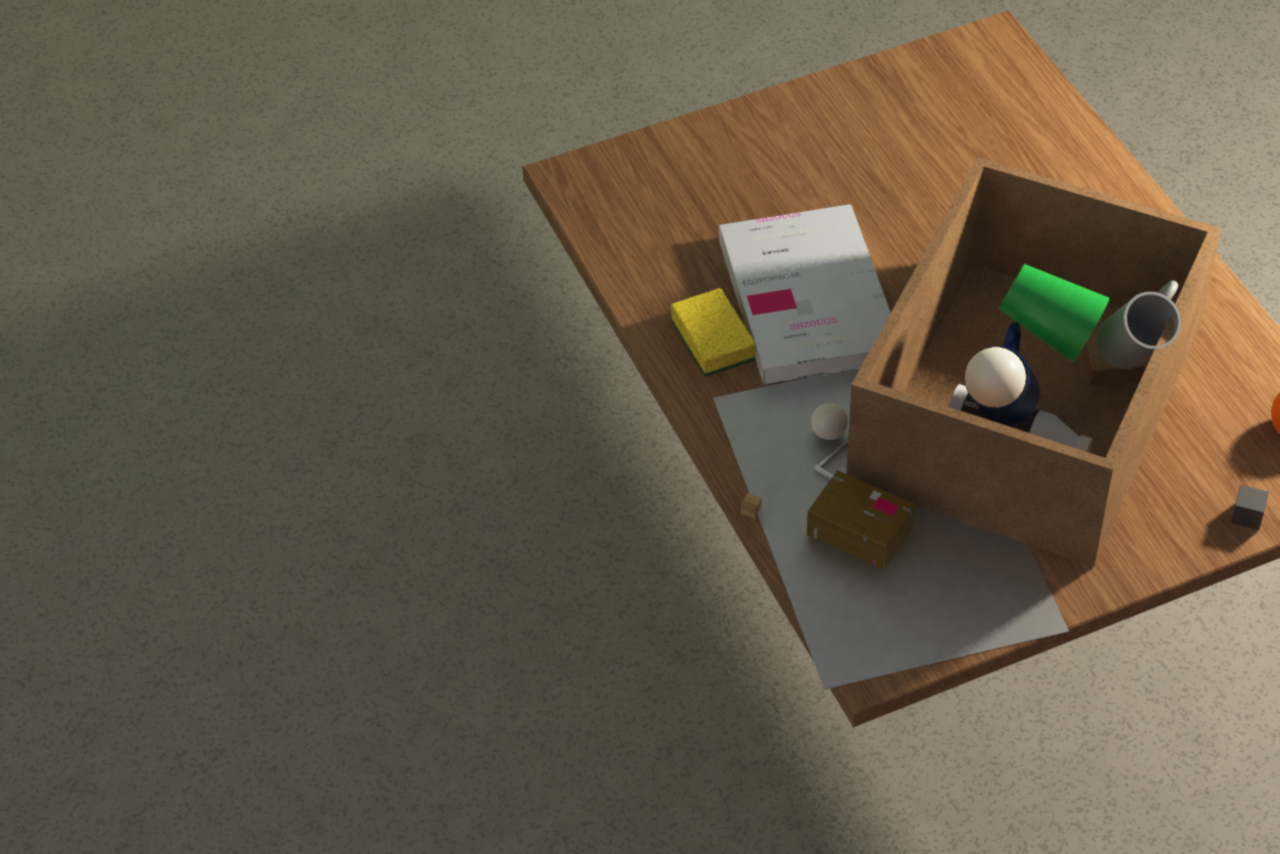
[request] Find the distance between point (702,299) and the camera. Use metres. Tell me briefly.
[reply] The camera sees point (702,299) at a depth of 2.94 m.
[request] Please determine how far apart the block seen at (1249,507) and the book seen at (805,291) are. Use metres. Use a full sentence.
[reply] The straight-line distance between the block seen at (1249,507) and the book seen at (805,291) is 0.60 m.
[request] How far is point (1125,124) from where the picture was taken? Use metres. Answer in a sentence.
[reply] The distance from the camera to point (1125,124) comes out to 4.07 m.
